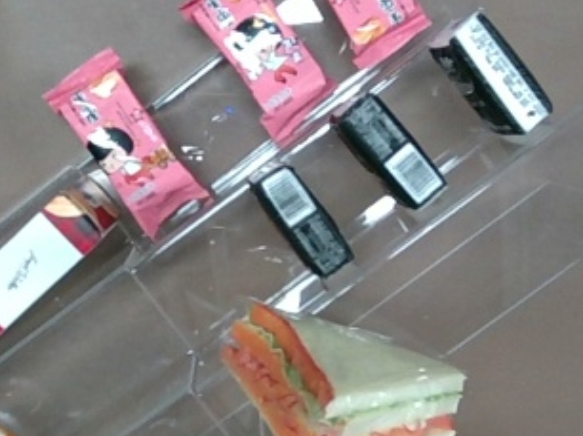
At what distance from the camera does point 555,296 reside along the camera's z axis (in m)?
0.605

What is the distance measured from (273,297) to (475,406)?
195mm

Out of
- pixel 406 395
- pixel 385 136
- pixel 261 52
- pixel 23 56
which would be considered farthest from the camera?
pixel 23 56

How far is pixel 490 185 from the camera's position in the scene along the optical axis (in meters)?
0.585

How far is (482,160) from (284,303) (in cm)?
19.1

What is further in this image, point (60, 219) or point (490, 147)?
point (490, 147)

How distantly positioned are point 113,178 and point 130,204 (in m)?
0.022

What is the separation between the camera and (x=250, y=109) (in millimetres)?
569

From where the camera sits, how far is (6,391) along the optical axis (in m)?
0.582

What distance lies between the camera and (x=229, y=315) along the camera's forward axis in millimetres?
586

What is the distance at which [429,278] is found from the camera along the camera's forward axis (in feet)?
1.957

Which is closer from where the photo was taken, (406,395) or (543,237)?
(406,395)

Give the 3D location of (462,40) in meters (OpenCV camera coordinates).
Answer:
(0.097, -0.101, 0.431)

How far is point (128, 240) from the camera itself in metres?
0.559

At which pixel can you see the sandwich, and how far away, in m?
(349,393), 0.343 m

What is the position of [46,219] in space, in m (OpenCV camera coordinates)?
(-0.156, 0.001, 0.461)

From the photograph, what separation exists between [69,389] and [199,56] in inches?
11.18

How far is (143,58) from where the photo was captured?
0.561 meters
